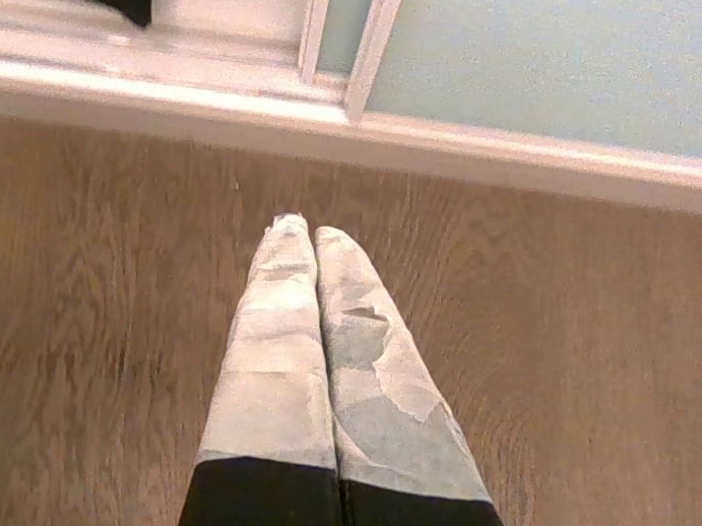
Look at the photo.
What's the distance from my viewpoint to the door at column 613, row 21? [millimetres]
576 millimetres
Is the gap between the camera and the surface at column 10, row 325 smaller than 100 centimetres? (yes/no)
Yes
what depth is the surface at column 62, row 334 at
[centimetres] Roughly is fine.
67 centimetres
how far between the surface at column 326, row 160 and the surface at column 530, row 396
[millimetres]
357 millimetres
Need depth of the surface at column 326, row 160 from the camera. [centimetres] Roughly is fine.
80 centimetres
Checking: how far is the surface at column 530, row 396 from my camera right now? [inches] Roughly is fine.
30 inches
